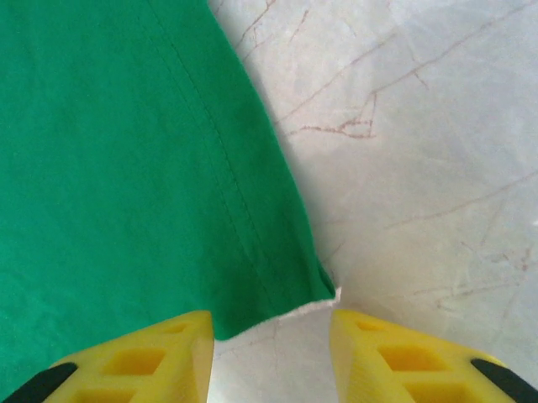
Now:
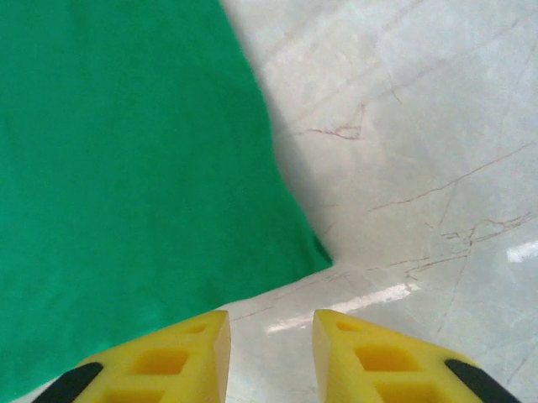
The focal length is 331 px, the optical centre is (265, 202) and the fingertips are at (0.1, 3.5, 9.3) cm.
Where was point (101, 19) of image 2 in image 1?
out of view
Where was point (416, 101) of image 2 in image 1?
[448, 82]
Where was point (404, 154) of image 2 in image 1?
[432, 156]
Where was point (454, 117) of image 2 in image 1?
[503, 104]
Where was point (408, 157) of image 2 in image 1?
[437, 159]
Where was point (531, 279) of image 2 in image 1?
out of view
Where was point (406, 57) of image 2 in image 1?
[433, 21]
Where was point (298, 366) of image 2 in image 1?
[307, 399]
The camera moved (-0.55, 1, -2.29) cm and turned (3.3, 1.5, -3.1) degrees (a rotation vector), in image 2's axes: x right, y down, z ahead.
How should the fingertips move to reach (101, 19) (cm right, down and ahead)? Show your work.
In image 1: out of view, so can't triangulate
Estimated depth ≈ 12.5 cm
Right of the camera = (x − centre x) × depth ÷ focal length = (101 − 265) × 12.5 ÷ 331 = -6.2 cm
Down from the camera = (y − centre y) × depth ÷ focal length = (19 − 202) × 12.5 ÷ 331 = -6.9 cm
Offset = (right, down, depth) − fingertips = (-6.2, -6.9, 12.5) − (0.1, 3.5, 9.3) = (-6.3, -10.4, 3.2) cm
Between the fingers? no
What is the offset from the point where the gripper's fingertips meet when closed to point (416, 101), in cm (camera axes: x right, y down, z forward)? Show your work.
In image 1: (448, 82)
Lens distortion: small
With the camera's turn undone = (448, 82) rotated by (-3.3, -1.5, 3.1) degrees = (439, 114)
Shift in x = 439 − 416 = 23 px
Pixels from centre = 439 − 265 = 174 px
Depth = (focal length × move right − pixels from centre × move ahead) ÷ shift = (331 × (-0.55) − 174 × (-2.29)) ÷ 23 = (-182.05 − (-398.46)) ÷ 23 = 216.41 ÷ 23 = 9.4 cm
Right of the camera = (x − centre x) × depth ÷ focal length = (416 − 265) × 9.4 ÷ 331 = 4.3 cm
Down from the camera = (y − centre y) × depth ÷ focal length = (101 − 202) × 9.4 ÷ 331 = -2.9 cm
Offset = (right, down, depth) − fingertips = (4.3, -2.9, 9.4) − (0.1, 3.5, 9.3) = (4.2, -6.4, 0.1) cm
Between the fingers? no
